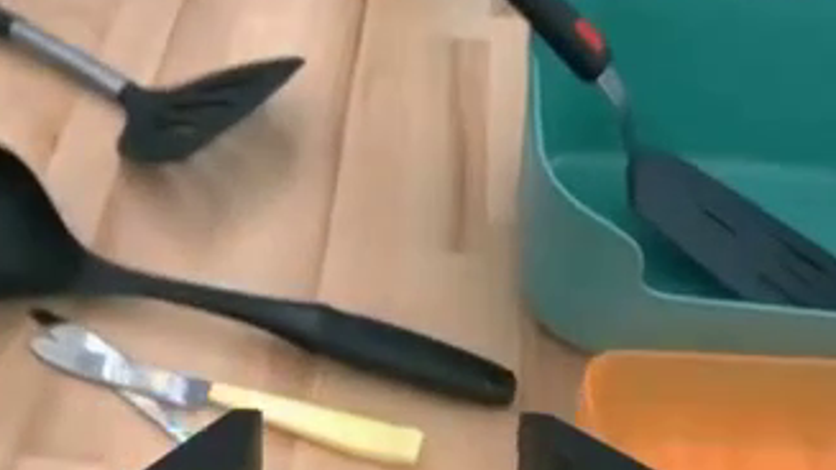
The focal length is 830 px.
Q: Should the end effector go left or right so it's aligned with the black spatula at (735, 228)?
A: It's right for the black spatula at (735, 228).
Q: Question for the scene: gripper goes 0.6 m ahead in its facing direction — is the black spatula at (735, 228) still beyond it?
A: no
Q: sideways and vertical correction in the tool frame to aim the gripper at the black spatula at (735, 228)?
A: Move the gripper 0.216 m right and 0.064 m down.
